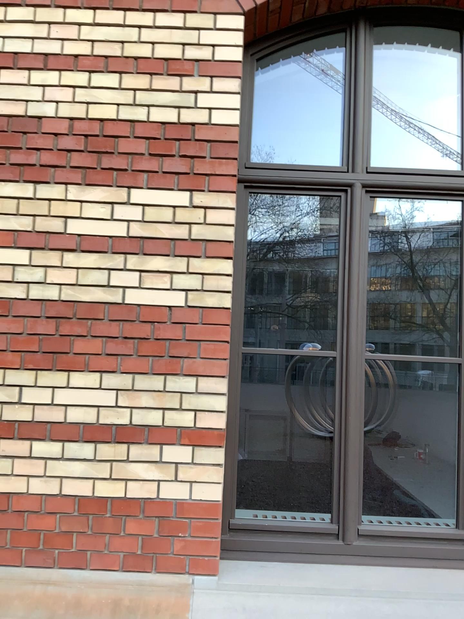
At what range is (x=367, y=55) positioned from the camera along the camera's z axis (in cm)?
253

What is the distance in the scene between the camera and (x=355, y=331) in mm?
2328

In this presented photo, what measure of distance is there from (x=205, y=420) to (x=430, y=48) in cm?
237

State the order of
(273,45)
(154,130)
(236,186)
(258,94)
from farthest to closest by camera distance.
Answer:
1. (258,94)
2. (273,45)
3. (236,186)
4. (154,130)

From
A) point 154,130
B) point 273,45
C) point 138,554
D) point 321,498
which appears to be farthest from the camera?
point 321,498

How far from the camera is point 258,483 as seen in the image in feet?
9.10

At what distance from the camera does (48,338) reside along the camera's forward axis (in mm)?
2105

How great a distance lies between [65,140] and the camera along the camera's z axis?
217 cm

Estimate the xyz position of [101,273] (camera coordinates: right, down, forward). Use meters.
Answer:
(-0.54, -0.12, 2.13)

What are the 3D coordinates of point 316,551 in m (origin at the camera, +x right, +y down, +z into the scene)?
(0.36, 1.06, 2.19)

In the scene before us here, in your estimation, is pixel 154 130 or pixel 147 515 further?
pixel 154 130

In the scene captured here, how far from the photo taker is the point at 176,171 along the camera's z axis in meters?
2.16

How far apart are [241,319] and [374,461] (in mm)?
2326

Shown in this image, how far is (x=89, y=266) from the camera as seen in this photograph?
6.98 feet

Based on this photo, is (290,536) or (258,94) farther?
(258,94)

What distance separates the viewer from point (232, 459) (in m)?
2.44

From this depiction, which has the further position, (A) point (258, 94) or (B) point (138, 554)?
(A) point (258, 94)

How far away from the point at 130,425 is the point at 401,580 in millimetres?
1252

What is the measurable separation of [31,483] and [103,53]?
5.95ft

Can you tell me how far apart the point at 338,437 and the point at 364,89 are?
165 cm

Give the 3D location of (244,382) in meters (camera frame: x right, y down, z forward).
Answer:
(0.06, 0.38, 2.44)

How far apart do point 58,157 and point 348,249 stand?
1.34m

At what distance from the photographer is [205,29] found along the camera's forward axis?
2.23 metres
